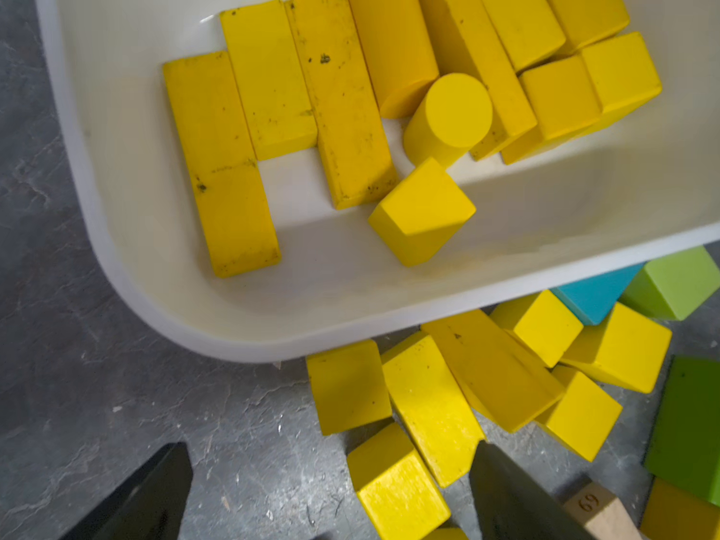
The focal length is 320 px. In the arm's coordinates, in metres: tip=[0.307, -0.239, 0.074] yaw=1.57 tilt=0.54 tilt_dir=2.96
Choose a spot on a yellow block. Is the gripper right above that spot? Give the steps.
Yellow block: at (237, 225)
Where the gripper would land: (318, 423)
Error right in the image ≈ -0.033 m
Error up in the image ≈ 0.076 m
Image right, in the arm's axes = (cos(yaw), sin(yaw)) = (cos(1.57), sin(1.57)) = (0.001, 1.000)
Image up, in the arm's axes = (-sin(yaw), cos(yaw)) = (-1.000, 0.001)
Move = error right × image right + error up × image up = -0.033 × (0.001, 1.000) + 0.076 × (-1.000, 0.001) = (-0.076, -0.033) m
Target = tip + move = (0.307, -0.239) + (-0.076, -0.033) = (0.231, -0.272) m
Length of the move = √((-0.076)² + (-0.033)²) = 0.083 m
Lined up (within 0.02 m)? 0.083 ≥ 0.02, so no
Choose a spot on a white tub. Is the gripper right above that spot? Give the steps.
White tub: at (671, 182)
Where the gripper would land: (318, 423)
Error right in the image ≈ 0.152 m
Error up in the image ≈ 0.091 m
Image right, in the arm's axes = (cos(yaw), sin(yaw)) = (cos(1.57), sin(1.57)) = (0.001, 1.000)
Image up, in the arm's axes = (-sin(yaw), cos(yaw)) = (-1.000, 0.001)
Move = error right × image right + error up × image up = 0.152 × (0.001, 1.000) + 0.091 × (-1.000, 0.001) = (-0.091, 0.152) m
Target = tip + move = (0.307, -0.239) + (-0.091, 0.152) = (0.216, -0.087) m
Length of the move = √((-0.091)² + 0.152²) = 0.177 m
Lined up (within 0.02 m)? 0.177 ≥ 0.02, so no
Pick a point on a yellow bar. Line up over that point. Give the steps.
Yellow bar: at (257, 29)
Where the gripper would land: (318, 423)
Error right in the image ≈ -0.026 m
Error up in the image ≈ 0.159 m
Image right, in the arm's axes = (cos(yaw), sin(yaw)) = (cos(1.57), sin(1.57)) = (0.001, 1.000)
Image up, in the arm's axes = (-sin(yaw), cos(yaw)) = (-1.000, 0.001)
Move = error right × image right + error up × image up = -0.026 × (0.001, 1.000) + 0.159 × (-1.000, 0.001) = (-0.159, -0.026) m
Target = tip + move = (0.307, -0.239) + (-0.159, -0.026) = (0.148, -0.265) m
Length of the move = √((-0.159)² + (-0.026)²) = 0.161 m
Lined up already (within 0.02 m)? 0.161 ≥ 0.02, so no
